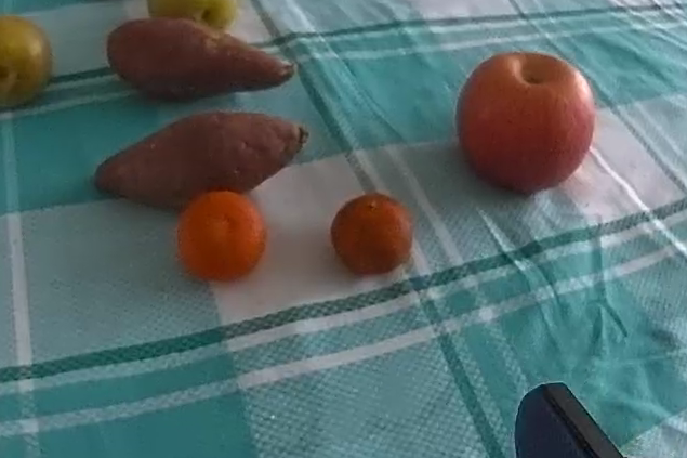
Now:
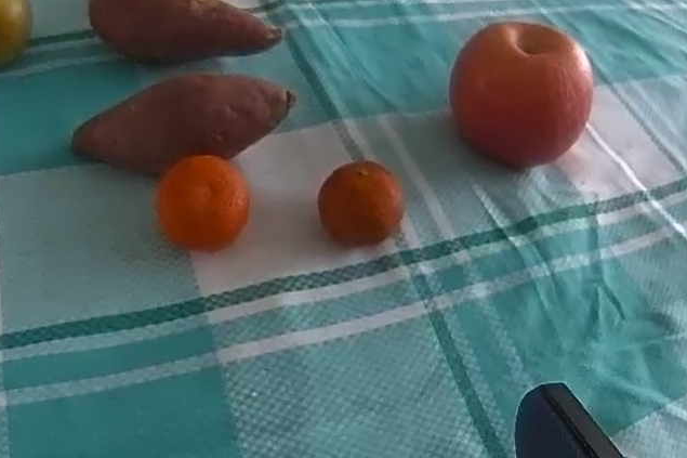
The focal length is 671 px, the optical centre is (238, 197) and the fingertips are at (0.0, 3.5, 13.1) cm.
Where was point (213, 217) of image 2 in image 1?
[231, 249]
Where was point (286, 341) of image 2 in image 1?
[302, 366]
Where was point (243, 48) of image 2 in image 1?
[257, 83]
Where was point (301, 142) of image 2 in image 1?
[314, 174]
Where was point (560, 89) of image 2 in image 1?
[562, 117]
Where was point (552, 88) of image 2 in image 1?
[554, 116]
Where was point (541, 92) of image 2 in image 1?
[543, 121]
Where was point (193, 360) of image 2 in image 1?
[215, 385]
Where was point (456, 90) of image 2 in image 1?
[462, 120]
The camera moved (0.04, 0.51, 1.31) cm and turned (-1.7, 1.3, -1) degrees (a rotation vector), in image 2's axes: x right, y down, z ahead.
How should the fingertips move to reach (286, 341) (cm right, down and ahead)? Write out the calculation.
Same point in image 1: (302, 366)
Lens distortion: small
Without the rotation = (302, 366) rotated by (1.7, -1.3, 1) degrees = (284, 346)
Shift in y = 346 − 341 = 5 px, too small to triangulate
Depth by eye ≈ 22.4 cm
Right of the camera = (x − centre x) × depth / focal length = (286 − 238) × 22.4 / 671 = 1.6 cm
Down from the camera = (y − centre y) × depth / focal length = (341 − 197) × 22.4 / 671 = 4.8 cm
From the fingertips = (right, down, depth) − fingertips = (1.6, 4.8, 22.4) − (0.0, 3.5, 13.1) = (1.6, 1.3, 9.3) cm
Would closing now pinch that exact spot? no
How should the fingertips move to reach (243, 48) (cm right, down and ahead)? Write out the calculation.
Same point in image 1: (257, 83)
Lens distortion: too large to triangulate
Depth by eye ≈ 30.5 cm
Right of the camera = (x − centre x) × depth / focal length = (243 − 238) × 30.5 / 671 = 0.2 cm
Down from the camera = (y − centre y) × depth / focal length = (48 − 197) × 30.5 / 671 = -6.8 cm
From the fingertips = (right, down, depth) − fingertips = (0.2, -6.8, 30.5) − (0.0, 3.5, 13.1) = (0.2, -10.3, 17.4) cm
Would closing now pinch that exact spot? no
